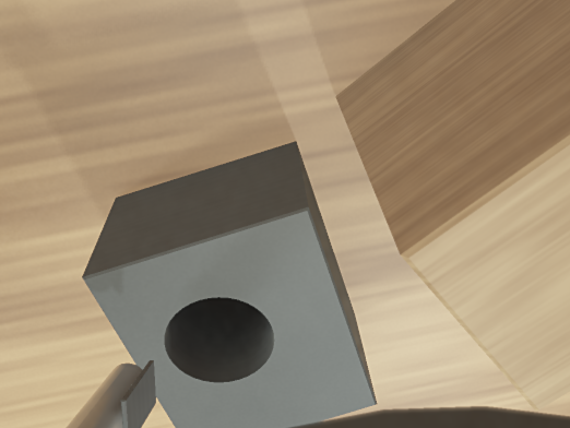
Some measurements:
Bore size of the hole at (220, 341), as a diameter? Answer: Around 0.025 m.
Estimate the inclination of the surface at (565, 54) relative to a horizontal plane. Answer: Around 90 deg.
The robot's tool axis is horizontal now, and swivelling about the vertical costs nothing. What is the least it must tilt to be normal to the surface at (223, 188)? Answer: Around 0 deg.
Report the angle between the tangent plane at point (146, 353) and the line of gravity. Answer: Around 90 deg.
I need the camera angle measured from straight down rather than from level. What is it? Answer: Around 27 deg.
